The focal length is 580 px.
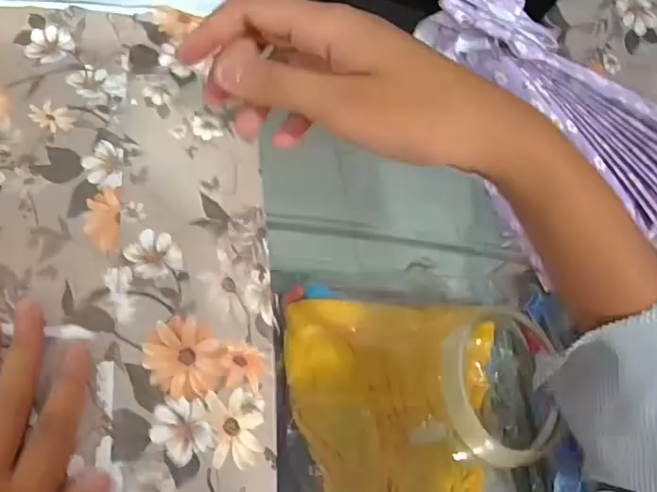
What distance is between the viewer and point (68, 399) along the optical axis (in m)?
0.212

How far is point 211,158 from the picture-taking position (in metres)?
0.296

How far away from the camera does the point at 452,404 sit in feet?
0.978

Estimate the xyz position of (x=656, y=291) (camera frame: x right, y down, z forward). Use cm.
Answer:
(13.5, 0.8, 20.8)

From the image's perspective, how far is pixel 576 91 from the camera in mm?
308

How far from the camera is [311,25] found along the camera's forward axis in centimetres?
21.4

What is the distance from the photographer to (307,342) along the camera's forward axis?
1.522ft

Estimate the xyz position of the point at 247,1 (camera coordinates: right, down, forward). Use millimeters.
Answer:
(-25, -101, 223)

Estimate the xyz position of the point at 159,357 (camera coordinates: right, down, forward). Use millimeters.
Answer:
(-73, 49, 242)

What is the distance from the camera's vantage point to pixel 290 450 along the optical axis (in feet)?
1.401

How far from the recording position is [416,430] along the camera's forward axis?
466mm

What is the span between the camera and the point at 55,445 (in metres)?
0.199

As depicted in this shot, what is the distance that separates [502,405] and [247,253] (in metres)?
0.365
